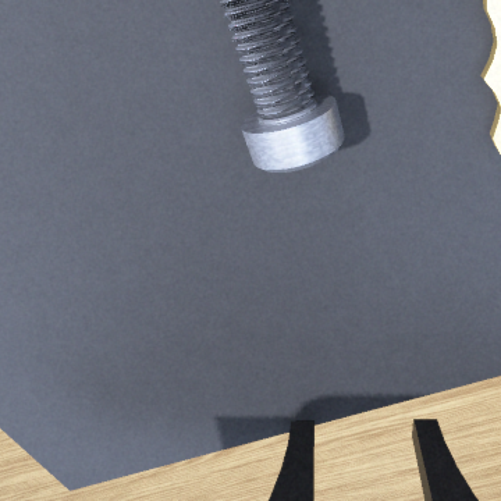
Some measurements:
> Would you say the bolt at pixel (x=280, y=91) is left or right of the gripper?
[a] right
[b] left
[b]
